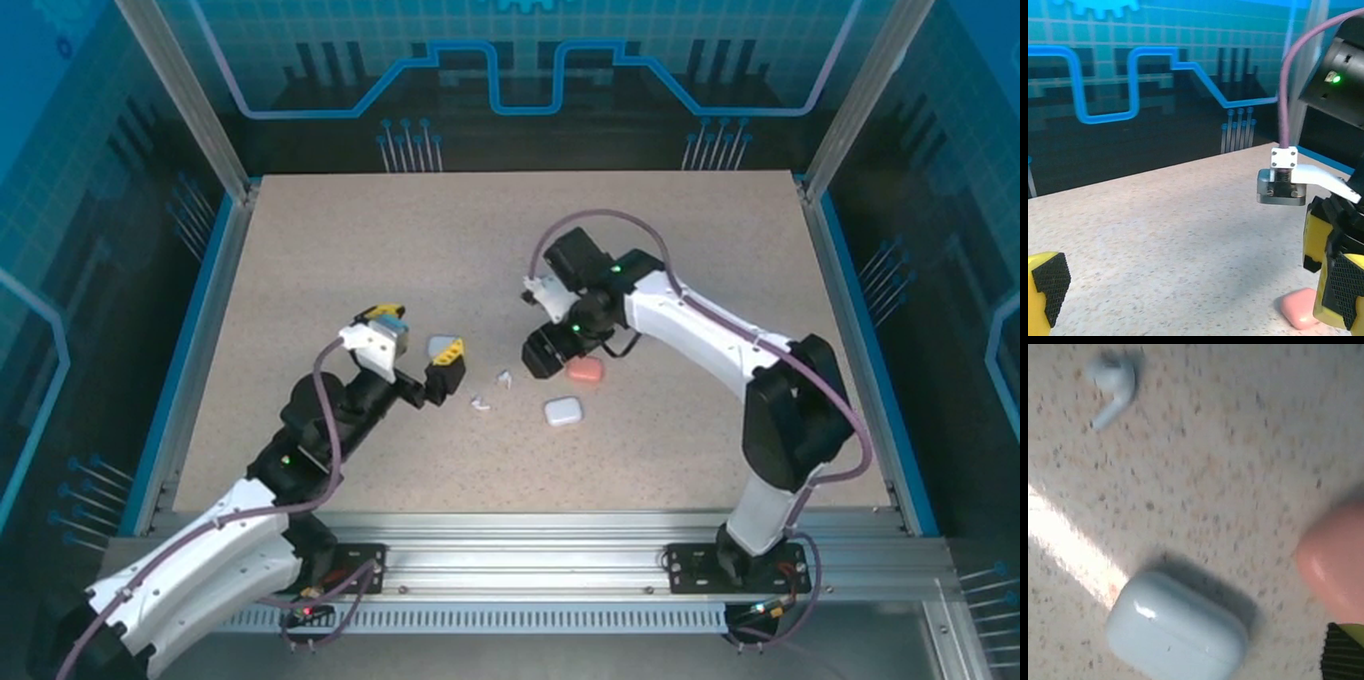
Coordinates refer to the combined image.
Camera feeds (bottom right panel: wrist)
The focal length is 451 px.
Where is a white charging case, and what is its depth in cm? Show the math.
Pixel: (1175, 632)
Edges: (1116, 600), (1234, 672)
Apparent span = sqrt((1234 - 1116)^2 + (672 - 600)^2) = 138 px
Actual span: about 5.8 cm
Distance = focal length * actual span / apparent span = 451 * 5.8 / 138 = 19.0 cm
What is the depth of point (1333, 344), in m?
0.179
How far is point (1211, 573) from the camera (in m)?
0.202
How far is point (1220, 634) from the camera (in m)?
0.186
